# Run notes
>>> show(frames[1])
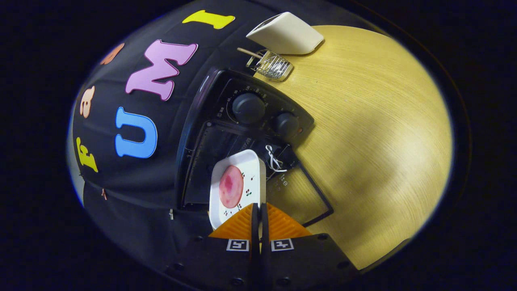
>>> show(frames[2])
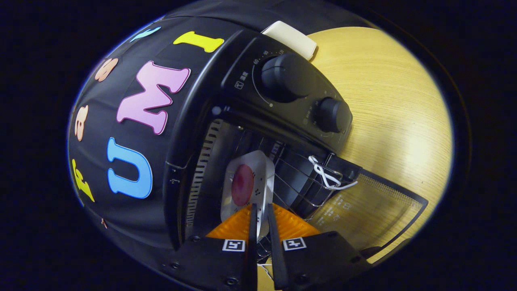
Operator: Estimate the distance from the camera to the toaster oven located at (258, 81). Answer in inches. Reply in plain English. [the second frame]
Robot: Somewhere near 2.7 in.
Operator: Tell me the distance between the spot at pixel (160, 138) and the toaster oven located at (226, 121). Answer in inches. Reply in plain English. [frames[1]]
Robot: Approximately 26.2 in.
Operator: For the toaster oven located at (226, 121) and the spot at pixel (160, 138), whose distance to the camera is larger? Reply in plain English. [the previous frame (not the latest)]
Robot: It's the spot at pixel (160, 138).
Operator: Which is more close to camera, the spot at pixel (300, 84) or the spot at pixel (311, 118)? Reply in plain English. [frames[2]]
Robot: The spot at pixel (300, 84) is closer to the camera.
